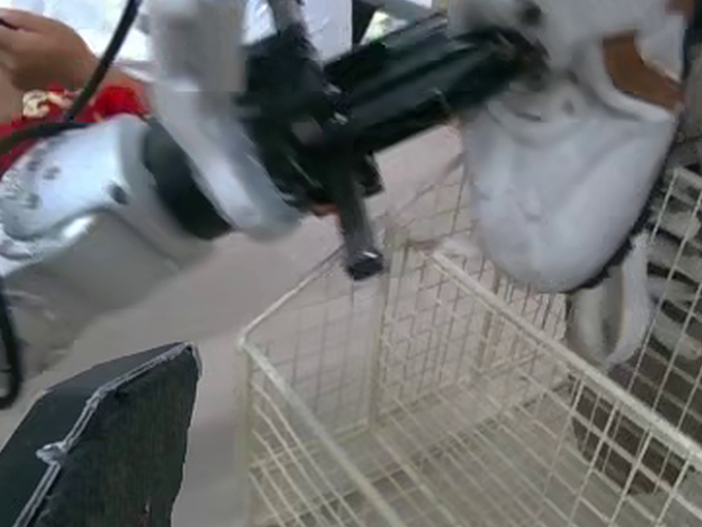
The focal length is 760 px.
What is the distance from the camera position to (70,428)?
73mm

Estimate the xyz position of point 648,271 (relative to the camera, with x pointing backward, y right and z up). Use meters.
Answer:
(-0.269, 0.107, -0.003)

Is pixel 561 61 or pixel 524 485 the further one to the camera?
pixel 524 485

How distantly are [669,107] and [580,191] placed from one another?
3.6cm

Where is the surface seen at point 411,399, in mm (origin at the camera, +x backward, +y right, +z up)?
(-406, 32, -73)

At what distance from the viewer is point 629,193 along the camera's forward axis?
0.229 metres

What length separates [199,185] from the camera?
25.7cm

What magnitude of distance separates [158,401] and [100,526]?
0.020 metres

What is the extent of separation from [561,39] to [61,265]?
0.180m

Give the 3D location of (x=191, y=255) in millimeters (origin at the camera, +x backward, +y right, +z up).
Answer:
(-292, -60, 2)

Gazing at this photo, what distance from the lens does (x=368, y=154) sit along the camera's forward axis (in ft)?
0.800

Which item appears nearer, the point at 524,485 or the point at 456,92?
the point at 456,92

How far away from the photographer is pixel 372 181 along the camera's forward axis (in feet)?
0.820

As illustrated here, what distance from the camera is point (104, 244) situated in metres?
0.270

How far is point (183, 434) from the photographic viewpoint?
100mm

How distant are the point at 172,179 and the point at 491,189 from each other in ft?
0.351

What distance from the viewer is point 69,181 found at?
0.879 ft

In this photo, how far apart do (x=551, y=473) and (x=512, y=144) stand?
0.662 ft

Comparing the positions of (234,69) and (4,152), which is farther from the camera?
(4,152)

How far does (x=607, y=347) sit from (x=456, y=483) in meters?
0.138

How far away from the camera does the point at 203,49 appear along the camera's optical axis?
212 millimetres
